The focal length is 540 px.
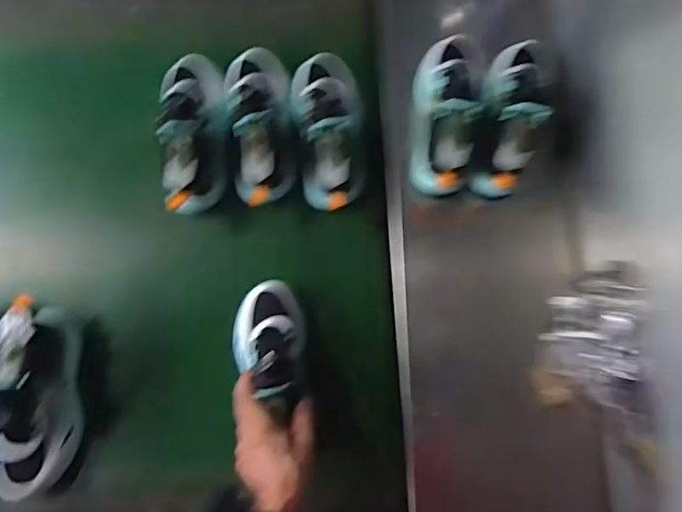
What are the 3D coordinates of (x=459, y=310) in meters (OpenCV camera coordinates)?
(0.156, 0.071, 0.707)

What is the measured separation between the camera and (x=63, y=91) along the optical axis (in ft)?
2.86

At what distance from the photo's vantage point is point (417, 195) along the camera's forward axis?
2.371 feet

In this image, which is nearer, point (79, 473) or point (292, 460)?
point (292, 460)

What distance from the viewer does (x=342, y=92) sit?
28.94 inches

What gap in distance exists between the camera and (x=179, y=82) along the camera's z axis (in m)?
0.74

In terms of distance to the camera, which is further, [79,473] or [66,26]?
[66,26]

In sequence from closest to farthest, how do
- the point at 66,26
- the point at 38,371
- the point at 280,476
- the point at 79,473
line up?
the point at 280,476
the point at 38,371
the point at 79,473
the point at 66,26

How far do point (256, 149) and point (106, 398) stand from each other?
1.246ft

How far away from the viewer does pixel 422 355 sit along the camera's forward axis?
692 millimetres

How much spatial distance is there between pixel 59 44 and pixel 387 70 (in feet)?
1.68

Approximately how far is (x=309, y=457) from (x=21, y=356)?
35.6 cm

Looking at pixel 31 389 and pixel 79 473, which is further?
pixel 79 473

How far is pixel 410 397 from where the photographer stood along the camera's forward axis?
68.0 centimetres

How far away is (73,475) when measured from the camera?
69.5 centimetres

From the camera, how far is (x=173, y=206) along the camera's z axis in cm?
64.8

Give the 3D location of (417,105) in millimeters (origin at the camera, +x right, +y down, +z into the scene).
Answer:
(104, -204, 723)

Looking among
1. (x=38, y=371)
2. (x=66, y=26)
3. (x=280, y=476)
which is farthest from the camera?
(x=66, y=26)

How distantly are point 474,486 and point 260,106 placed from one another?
565 millimetres

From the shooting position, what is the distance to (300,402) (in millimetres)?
631

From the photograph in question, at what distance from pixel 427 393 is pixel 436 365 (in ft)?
0.12

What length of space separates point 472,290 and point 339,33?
1.529ft

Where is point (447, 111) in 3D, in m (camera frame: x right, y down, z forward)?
(0.130, -0.176, 0.653)
